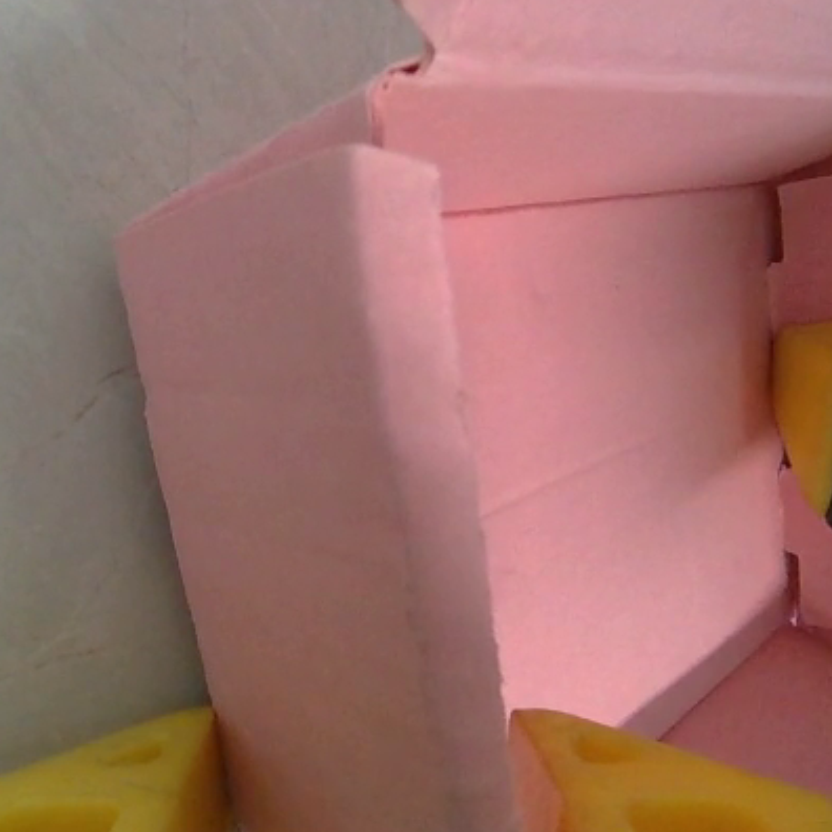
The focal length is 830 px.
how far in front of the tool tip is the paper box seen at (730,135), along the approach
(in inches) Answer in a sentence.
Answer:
Looking down the gripper's axis, the fingertips are behind the paper box seen at (730,135) by 2.1 in.
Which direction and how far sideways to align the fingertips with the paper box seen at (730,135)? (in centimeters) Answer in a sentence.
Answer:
The side-to-side move that centers the gripper on the paper box seen at (730,135) is 5.1 cm right.
